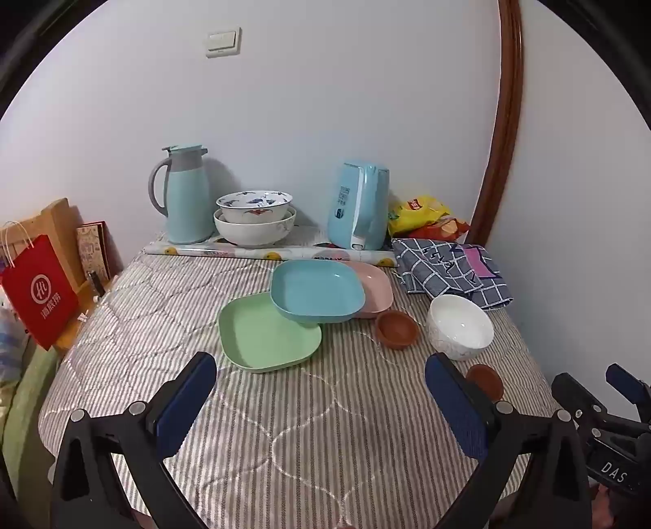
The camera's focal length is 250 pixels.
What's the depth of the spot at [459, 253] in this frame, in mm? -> 509 millimeters.
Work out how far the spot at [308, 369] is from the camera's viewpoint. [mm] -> 329 millimeters.
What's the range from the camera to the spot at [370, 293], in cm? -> 47.1 centimeters.
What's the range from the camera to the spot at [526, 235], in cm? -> 50.4 centimeters.
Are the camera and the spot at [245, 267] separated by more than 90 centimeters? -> No.
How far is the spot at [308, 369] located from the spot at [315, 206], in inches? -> 18.6 inches.
